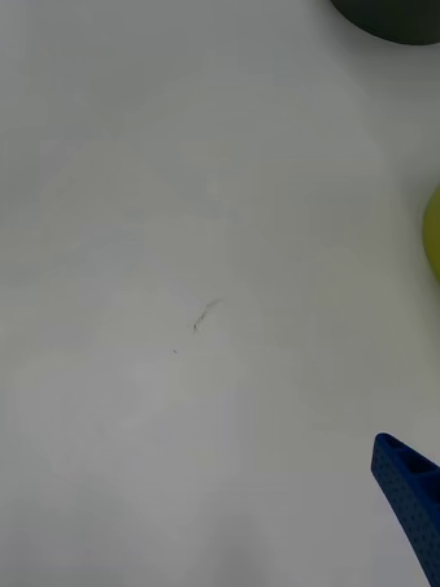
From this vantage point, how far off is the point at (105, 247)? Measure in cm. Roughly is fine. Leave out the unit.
37
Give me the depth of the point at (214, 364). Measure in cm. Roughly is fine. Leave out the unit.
35
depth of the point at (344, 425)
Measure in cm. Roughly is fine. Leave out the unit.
35
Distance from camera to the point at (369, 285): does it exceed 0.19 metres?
Yes.
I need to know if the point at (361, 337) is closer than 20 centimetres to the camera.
No.
